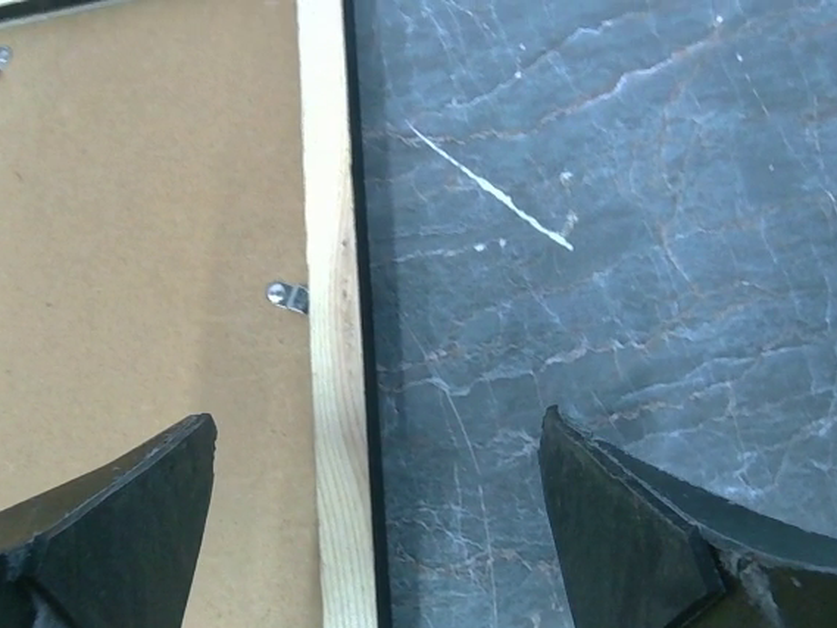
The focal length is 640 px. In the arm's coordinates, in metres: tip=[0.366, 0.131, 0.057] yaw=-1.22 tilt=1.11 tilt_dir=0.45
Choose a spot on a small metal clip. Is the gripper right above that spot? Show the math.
Small metal clip: pixel (287, 294)
Where the gripper would land: (405, 442)
Error right in the picture ≈ -0.035 m
Error up in the picture ≈ 0.046 m
Picture right, in the arm's axes = (cos(yaw), sin(yaw)) = (cos(-1.22), sin(-1.22)) = (0.344, -0.939)
Picture up, in the arm's axes = (-sin(yaw), cos(yaw)) = (0.939, 0.344)
Move = error right × picture right + error up × picture up = -0.035 × (0.344, -0.939) + 0.046 × (0.939, 0.344) = (0.031, 0.049) m
New position = tip + move = (0.366, 0.131) + (0.031, 0.049) = (0.397, 0.180) m
Distance to move = √(0.031² + 0.049²) = 0.058 m
Lined up (within 0.02 m)? 0.058 ≥ 0.02, so no
